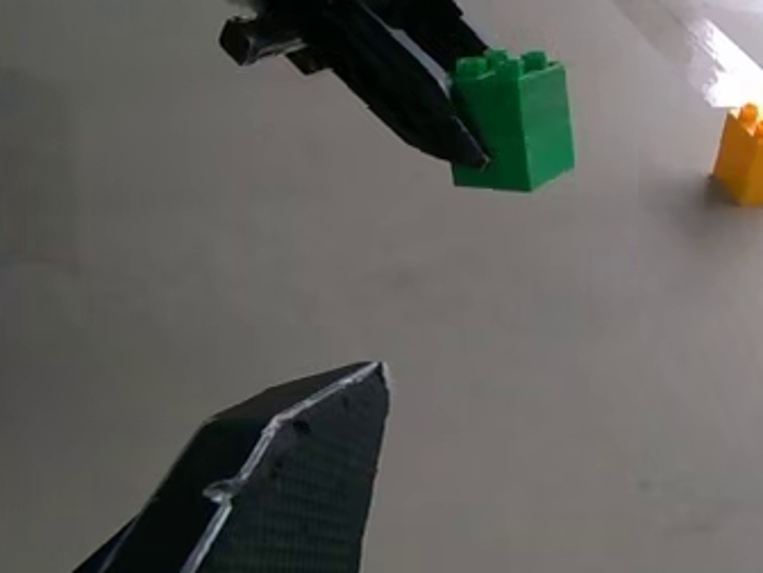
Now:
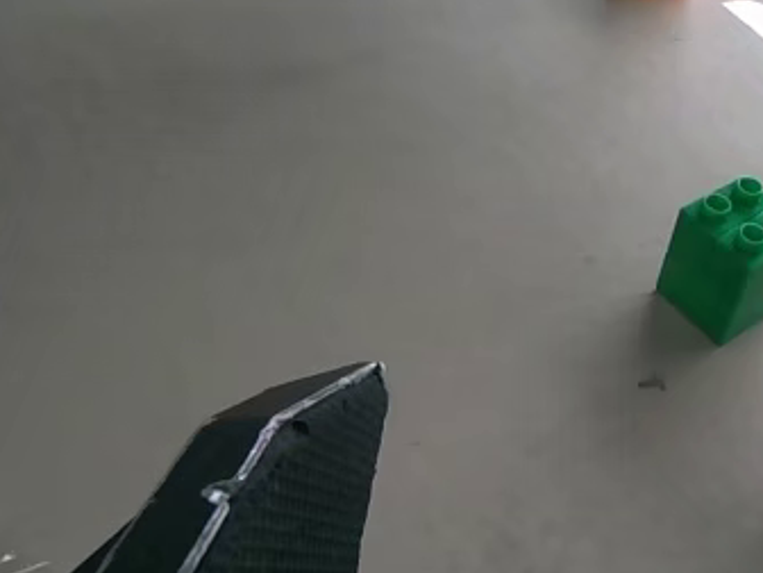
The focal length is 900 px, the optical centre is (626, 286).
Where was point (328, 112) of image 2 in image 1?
[420, 310]
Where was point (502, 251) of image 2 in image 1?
[559, 468]
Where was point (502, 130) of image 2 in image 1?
[581, 340]
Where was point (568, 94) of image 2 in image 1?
[651, 306]
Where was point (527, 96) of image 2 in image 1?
[611, 306]
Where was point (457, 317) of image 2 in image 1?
[503, 535]
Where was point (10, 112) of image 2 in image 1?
[145, 290]
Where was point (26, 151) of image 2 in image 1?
[149, 328]
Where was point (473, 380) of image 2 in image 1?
out of view
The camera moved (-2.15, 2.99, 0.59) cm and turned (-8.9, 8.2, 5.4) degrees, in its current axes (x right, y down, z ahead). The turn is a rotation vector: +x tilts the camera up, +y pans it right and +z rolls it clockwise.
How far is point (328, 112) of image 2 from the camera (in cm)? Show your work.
In image 1: (420, 310)
Lens distortion: small
Without the rotation = (420, 310) rotated by (8.9, -8.2, -5.4) degrees = (274, 194)
Shift in y = 194 - 112 = 82 px
Pixels from centre = 194 - 286 = -92 px
Depth = (focal length × move down - pixels from centre × move ahead) / shift = (900 × 2.99 - (-92) × 0.59) / 82 = (2691 - (-54.28)) / 82 = 2745.28 / 82 = 33.5 cm
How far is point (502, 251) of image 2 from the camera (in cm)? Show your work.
In image 1: (559, 468)
Lens distortion: small
Without the rotation = (559, 468) rotated by (8.9, -8.2, -5.4) degrees = (441, 339)
Shift in y = 339 - 251 = 88 px
Pixels from centre = 339 - 286 = 53 px
Depth = (focal length × move down - pixels from centre × move ahead) / shift = (900 × 2.99 - 53 × 0.59) / 88 = (2691 - 31.27) / 88 = 2659.73 / 88 = 30.2 cm
